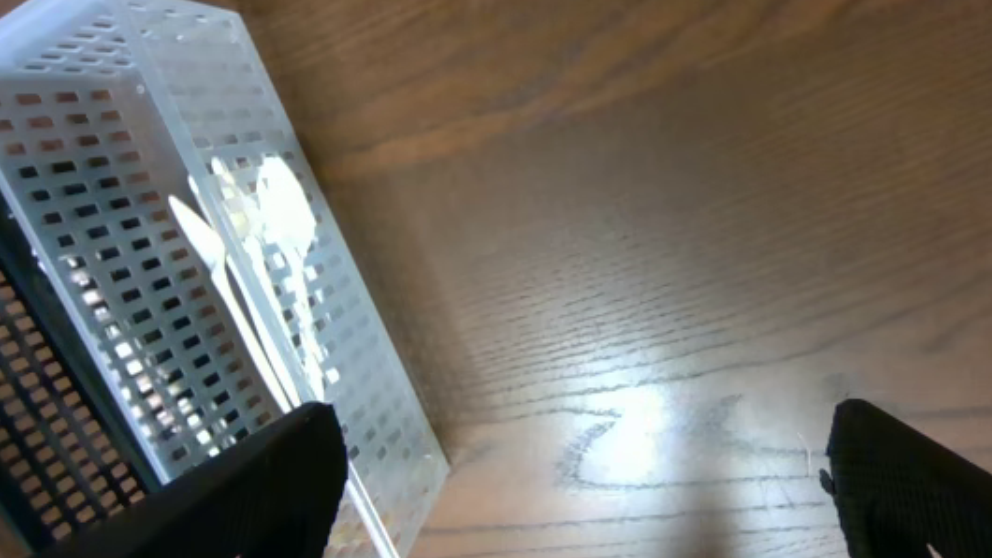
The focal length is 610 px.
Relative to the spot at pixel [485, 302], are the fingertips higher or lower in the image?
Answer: The fingertips are lower in the image.
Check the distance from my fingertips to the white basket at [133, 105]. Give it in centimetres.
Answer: 41.4 cm from the fingertips.
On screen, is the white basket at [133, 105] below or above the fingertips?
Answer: In the photo, the white basket at [133, 105] is above the fingertips.
